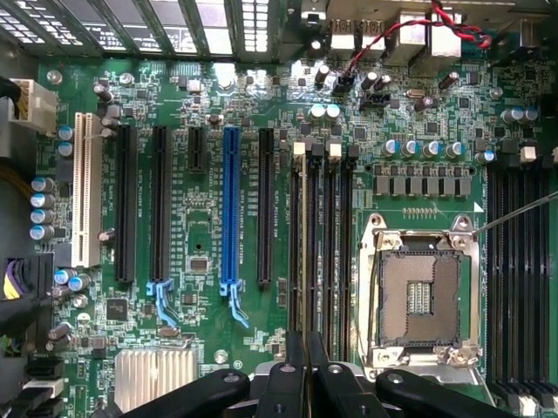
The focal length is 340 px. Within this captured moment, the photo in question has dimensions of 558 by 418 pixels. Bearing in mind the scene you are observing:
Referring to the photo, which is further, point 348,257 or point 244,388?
point 348,257

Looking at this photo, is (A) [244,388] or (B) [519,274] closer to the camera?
(A) [244,388]

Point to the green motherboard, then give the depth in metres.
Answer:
[205, 247], 0.208 metres

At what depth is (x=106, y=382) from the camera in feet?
0.666

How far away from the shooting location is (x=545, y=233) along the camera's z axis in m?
0.214

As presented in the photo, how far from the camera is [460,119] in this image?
0.218 meters

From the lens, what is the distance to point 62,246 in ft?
0.656

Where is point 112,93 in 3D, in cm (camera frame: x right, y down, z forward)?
(-10.0, -7.2, 20.6)

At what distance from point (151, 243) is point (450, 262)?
7.24 inches

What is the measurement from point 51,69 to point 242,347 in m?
0.204

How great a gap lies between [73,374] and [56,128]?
0.148 meters

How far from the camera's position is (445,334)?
0.697 ft

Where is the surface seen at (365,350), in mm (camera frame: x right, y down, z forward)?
(54, 84, 209)

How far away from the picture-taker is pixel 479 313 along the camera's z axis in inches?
8.48

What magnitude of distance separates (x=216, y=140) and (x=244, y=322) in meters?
0.108

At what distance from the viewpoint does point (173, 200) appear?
0.207m

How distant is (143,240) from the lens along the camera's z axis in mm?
205
